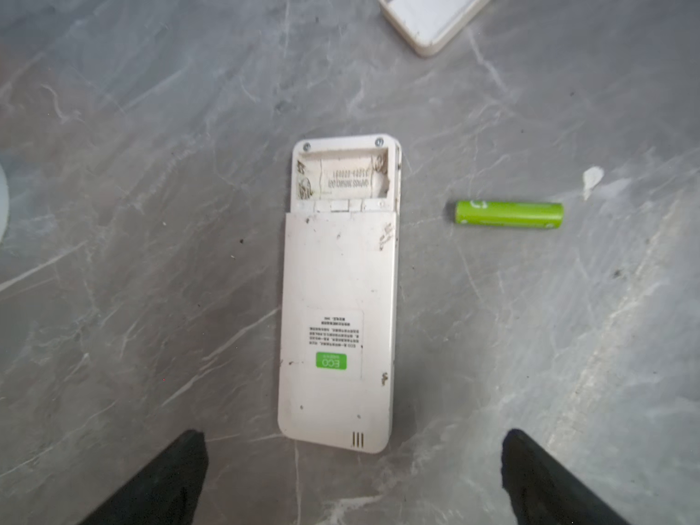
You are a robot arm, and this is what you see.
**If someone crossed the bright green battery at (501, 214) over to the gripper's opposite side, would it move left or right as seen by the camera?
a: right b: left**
b

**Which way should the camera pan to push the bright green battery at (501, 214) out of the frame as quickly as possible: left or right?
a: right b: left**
b

